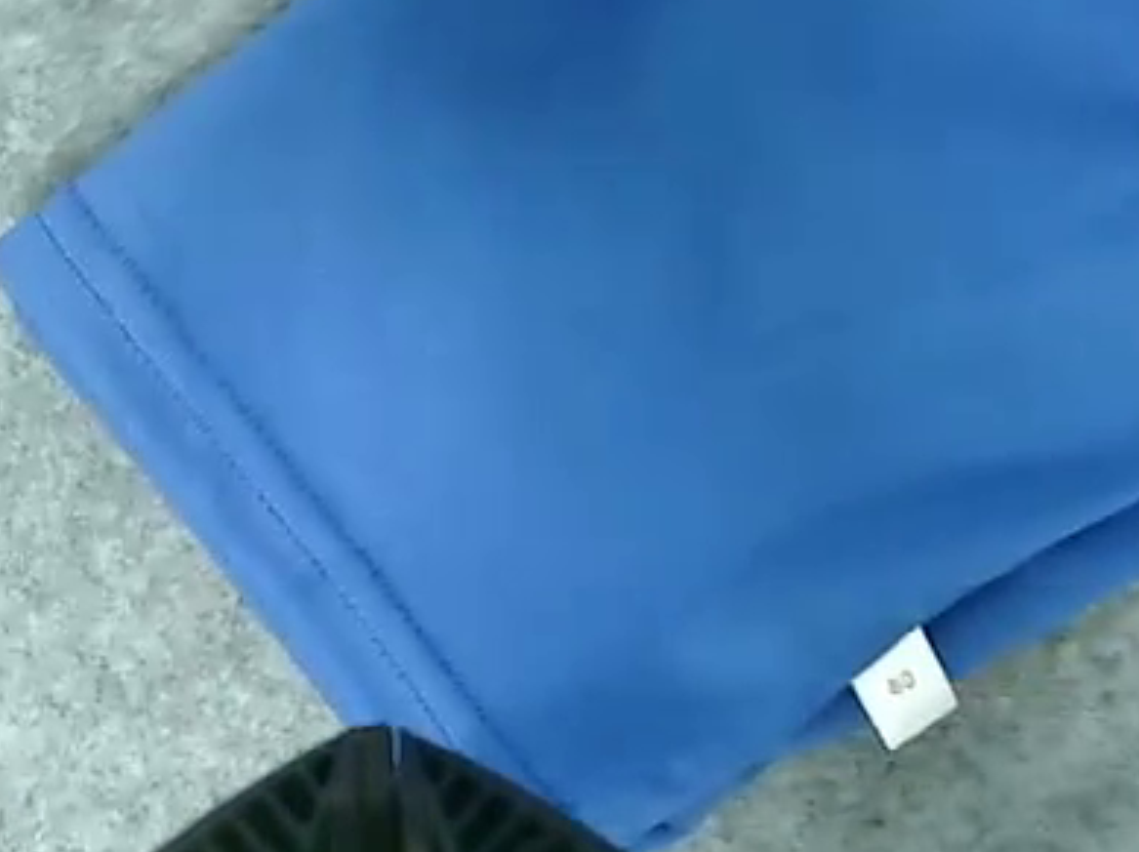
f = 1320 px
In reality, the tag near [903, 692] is 0.6 inches wide.
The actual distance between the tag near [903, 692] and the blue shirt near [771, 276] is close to 2.9 inches.
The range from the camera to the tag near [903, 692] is 9.0 inches.
